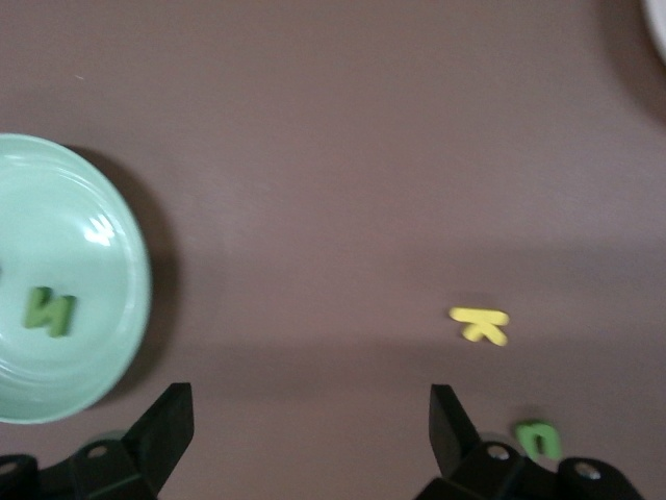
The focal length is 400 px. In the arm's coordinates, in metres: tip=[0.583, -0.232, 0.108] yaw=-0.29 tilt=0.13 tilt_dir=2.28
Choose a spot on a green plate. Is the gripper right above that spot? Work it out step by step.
Green plate: at (75, 268)
Going straight down, the gripper lands at: (339, 342)
Error right in the picture ≈ -0.190 m
Error up in the picture ≈ 0.054 m
Picture right, in the arm's axes = (cos(yaw), sin(yaw)) = (cos(-0.29), sin(-0.29)) = (0.958, -0.286)
Picture up, in the arm's axes = (-sin(yaw), cos(yaw)) = (0.286, 0.958)
Move = error right · picture right + error up · picture up = -0.190 · (0.958, -0.286) + 0.054 · (0.286, 0.958) = (-0.167, 0.106) m
New position = tip + move = (0.583, -0.232) + (-0.167, 0.106) = (0.416, -0.126) m
Length of the move = √((-0.167)² + 0.106²) = 0.198 m
Lined up (within 0.02 m)? 0.198 ≥ 0.02, so no
